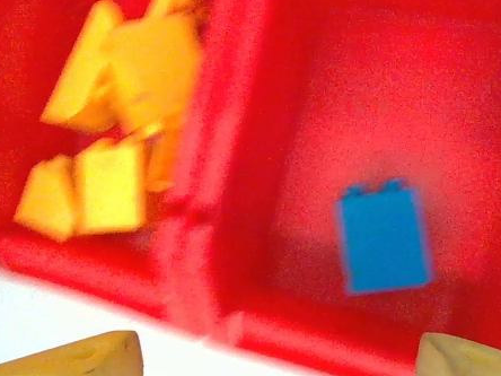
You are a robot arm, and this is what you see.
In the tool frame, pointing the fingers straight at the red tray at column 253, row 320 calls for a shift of 10 millimetres to the left and 50 millimetres down.
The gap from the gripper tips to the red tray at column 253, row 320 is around 83 millimetres.
